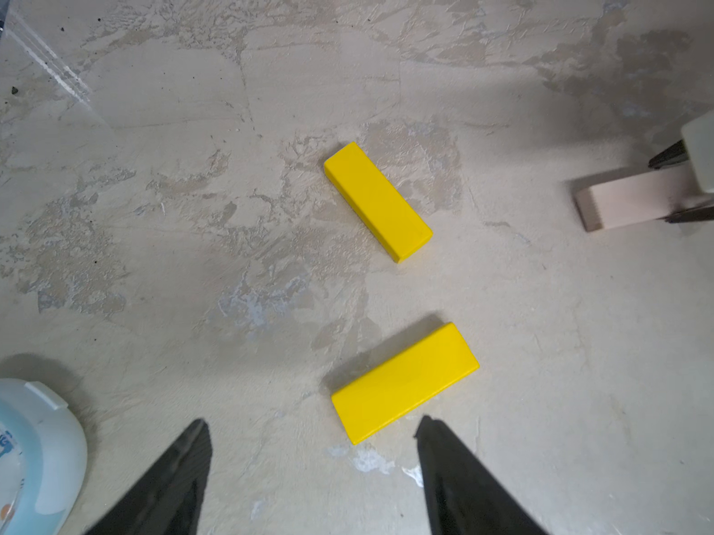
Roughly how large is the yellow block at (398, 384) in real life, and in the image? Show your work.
Actual span: about 9.0 cm
Edge pixels: (341, 420), (466, 344)
Span in pixels = sqrt((466 - 341)^2 + (420 - 344)^2) = 146 px
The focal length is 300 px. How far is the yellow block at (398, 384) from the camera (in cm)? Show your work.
Depth = focal length * actual span / span in pixels = 300 * 9.0 / 146 = 18.5 cm
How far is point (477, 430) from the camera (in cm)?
19.3
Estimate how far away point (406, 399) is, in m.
0.186
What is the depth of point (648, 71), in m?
0.248
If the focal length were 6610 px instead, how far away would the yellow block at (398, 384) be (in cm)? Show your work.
Depth = focal length * actual span / span in pixels = 6610 * 9.0 / 146 = 407.5 cm
